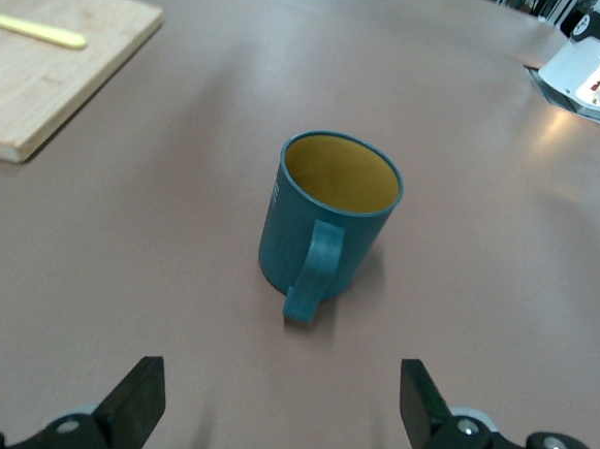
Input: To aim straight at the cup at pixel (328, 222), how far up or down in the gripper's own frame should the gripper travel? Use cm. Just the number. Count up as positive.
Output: 5.3
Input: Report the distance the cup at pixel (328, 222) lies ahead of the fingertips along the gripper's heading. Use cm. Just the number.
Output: 6.5
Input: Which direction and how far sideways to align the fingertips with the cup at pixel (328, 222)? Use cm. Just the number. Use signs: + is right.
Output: 2.1
